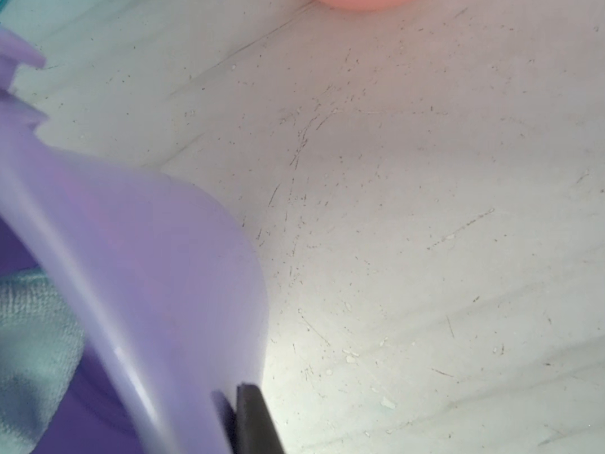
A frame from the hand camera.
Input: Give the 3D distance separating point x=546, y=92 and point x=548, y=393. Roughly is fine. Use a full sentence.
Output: In the real scene, point x=546, y=92 and point x=548, y=393 are separated by 8 in, point to point.
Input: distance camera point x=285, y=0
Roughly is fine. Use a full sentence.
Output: The z-distance from the camera to point x=285, y=0 is 13 in.
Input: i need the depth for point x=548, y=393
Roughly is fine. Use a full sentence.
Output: Point x=548, y=393 is at a depth of 12 in.
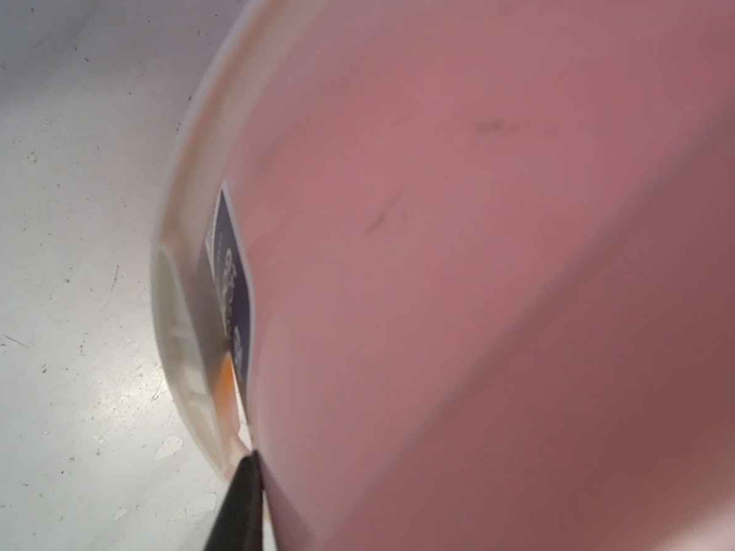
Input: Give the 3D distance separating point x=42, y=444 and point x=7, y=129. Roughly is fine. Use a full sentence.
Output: In the real scene, point x=42, y=444 and point x=7, y=129 are separated by 6 in, point to point.
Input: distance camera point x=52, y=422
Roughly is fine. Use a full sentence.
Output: The z-distance from the camera to point x=52, y=422 is 8 in.
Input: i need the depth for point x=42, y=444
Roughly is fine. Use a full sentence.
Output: Point x=42, y=444 is at a depth of 8 in.
